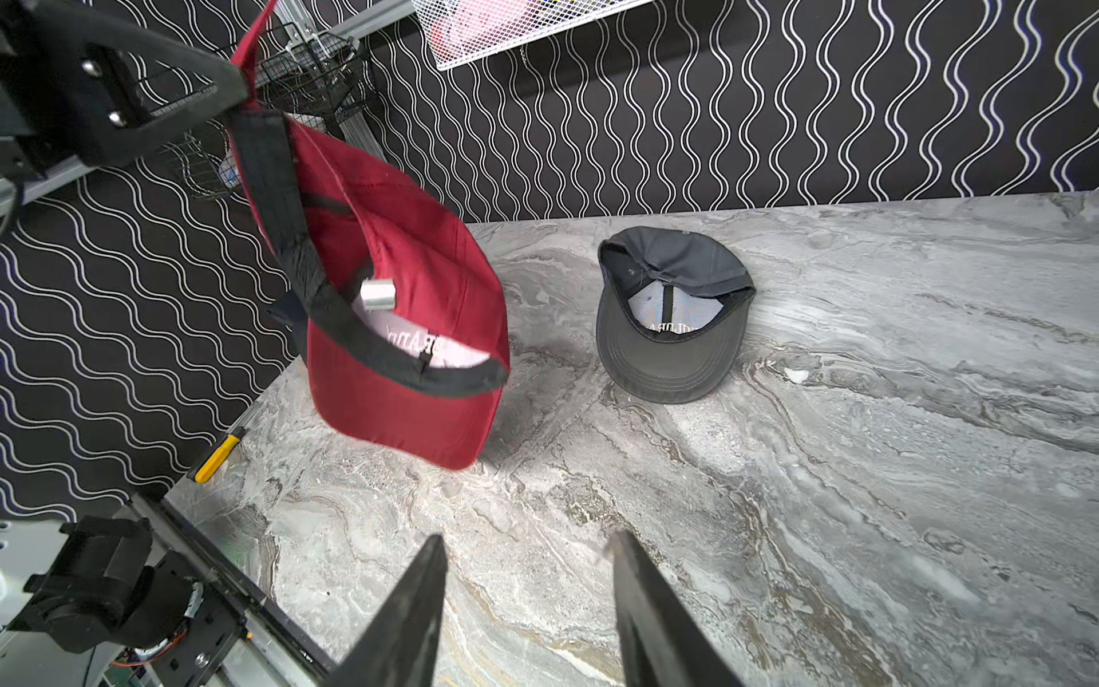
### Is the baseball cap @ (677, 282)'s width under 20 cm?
yep

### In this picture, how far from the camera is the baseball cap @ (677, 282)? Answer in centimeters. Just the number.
52

